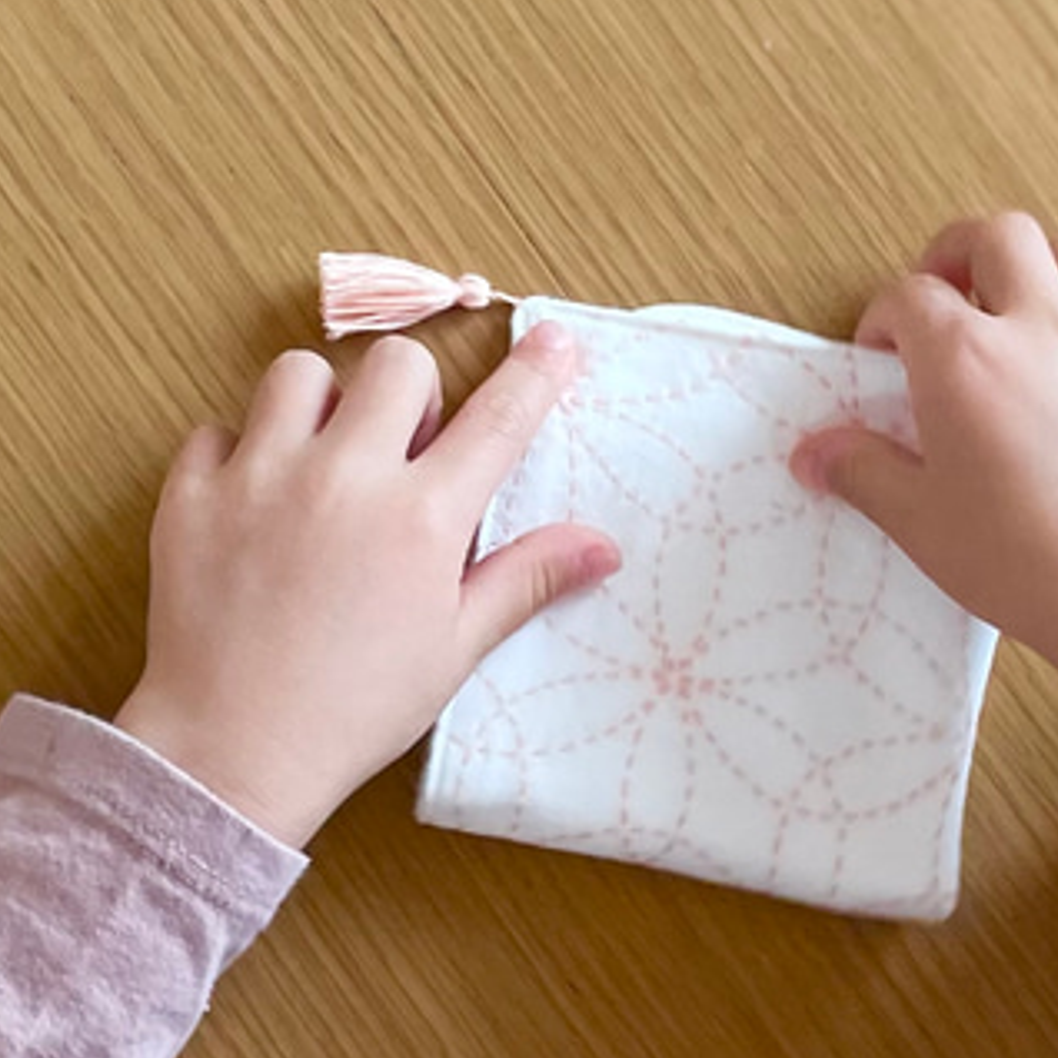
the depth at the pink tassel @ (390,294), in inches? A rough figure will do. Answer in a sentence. It's about 24 inches away.
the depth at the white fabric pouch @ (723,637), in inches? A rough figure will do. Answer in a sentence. It's about 25 inches away.
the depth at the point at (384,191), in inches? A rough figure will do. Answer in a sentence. It's about 25 inches away.
